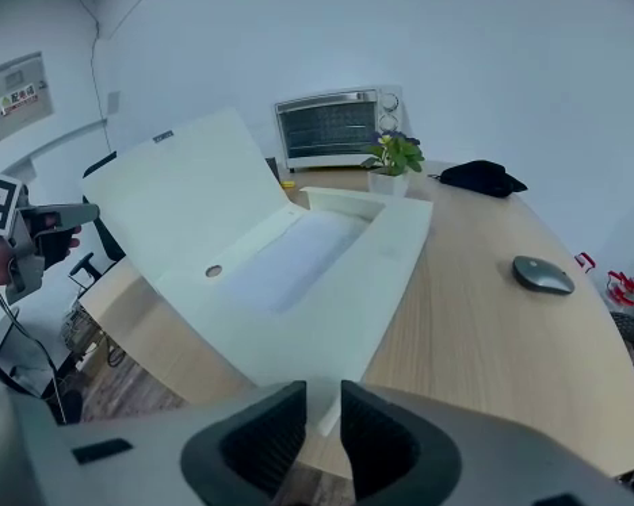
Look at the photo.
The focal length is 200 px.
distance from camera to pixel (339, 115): 23.7 inches
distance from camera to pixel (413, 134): 29.4 inches
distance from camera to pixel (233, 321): 5.5 inches
